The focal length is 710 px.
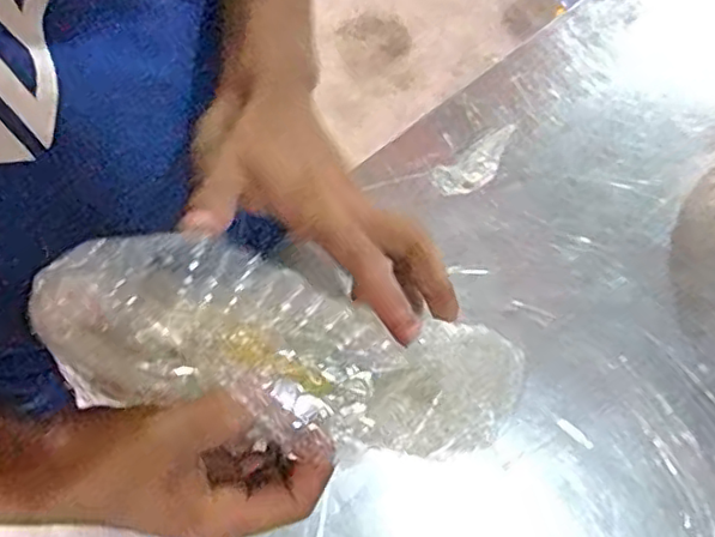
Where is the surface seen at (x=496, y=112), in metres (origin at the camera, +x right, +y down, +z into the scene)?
(0.130, -0.148, 0.663)

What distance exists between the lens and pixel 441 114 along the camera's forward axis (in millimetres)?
666

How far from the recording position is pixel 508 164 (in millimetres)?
647

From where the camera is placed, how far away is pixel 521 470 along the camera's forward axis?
57.9 cm

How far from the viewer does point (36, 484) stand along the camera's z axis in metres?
0.333

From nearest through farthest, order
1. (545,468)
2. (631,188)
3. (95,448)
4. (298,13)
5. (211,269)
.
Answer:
1. (211,269)
2. (95,448)
3. (298,13)
4. (545,468)
5. (631,188)

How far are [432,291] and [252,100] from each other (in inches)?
5.41

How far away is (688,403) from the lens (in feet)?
1.963

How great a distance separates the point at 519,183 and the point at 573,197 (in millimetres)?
49

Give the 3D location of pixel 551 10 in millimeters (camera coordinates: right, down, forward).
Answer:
(425, -569, 1538)

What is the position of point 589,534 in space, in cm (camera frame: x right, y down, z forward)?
(17.7, 20.1, 56.9)

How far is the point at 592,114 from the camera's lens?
0.663 m

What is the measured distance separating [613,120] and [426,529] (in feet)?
1.301

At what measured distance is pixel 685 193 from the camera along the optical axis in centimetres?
64.6

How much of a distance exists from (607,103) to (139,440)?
52.8 centimetres

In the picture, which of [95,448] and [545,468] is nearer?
[95,448]

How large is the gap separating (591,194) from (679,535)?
11.04 inches

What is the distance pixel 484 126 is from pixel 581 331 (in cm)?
20.3

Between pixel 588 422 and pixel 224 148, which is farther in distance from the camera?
pixel 588 422

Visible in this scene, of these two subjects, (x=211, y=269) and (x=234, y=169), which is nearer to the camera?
(x=211, y=269)

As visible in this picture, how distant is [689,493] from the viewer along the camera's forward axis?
0.580m

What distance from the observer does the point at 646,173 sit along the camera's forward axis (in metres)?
0.647

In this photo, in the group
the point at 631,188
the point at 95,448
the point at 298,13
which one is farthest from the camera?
the point at 631,188
